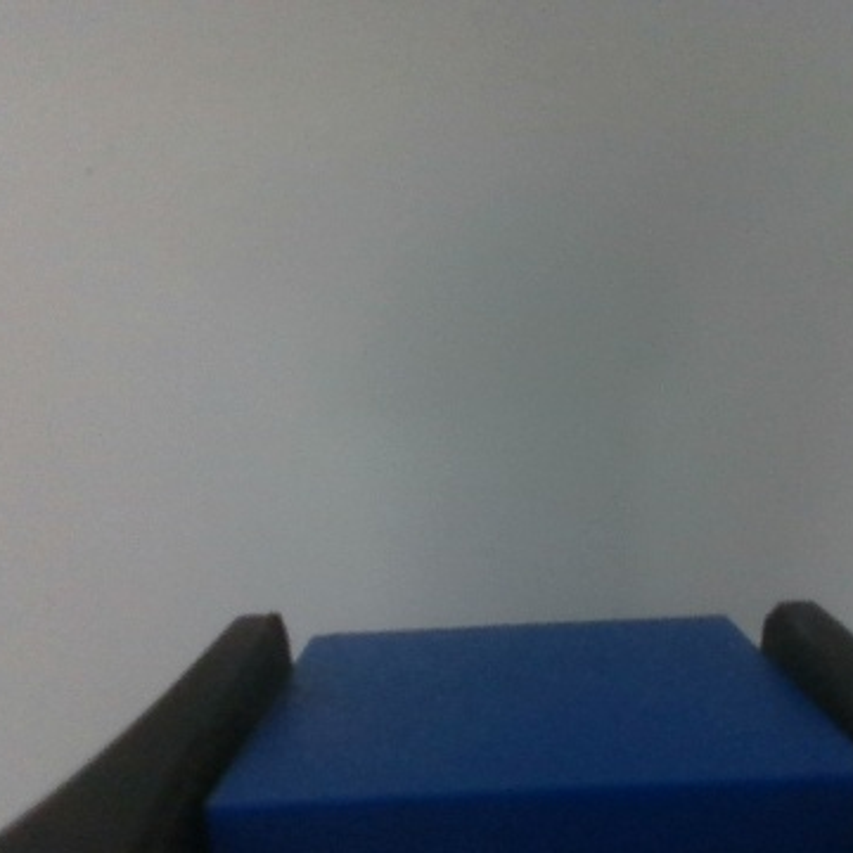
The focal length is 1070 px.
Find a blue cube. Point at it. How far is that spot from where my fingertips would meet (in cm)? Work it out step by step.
Where the fingertips would meet: pixel (545, 689), depth ≈ 11.9 cm
Blue cube: pixel (581, 735), depth ≈ 10.2 cm
Ahead = object depth - fingertip depth = 10.2 - 11.9 = -1.7 cm
Right of the fingertips ≈ 0.3 cm
Down from the fingertips ≈ 0.0 cm
Distance = √(ahead² + right² + down²) = √((-1.7)² + 0.3² + 0.0²) = 1.7 cm
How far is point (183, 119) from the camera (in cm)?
15.6
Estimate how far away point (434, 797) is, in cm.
9.0
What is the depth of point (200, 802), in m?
0.088
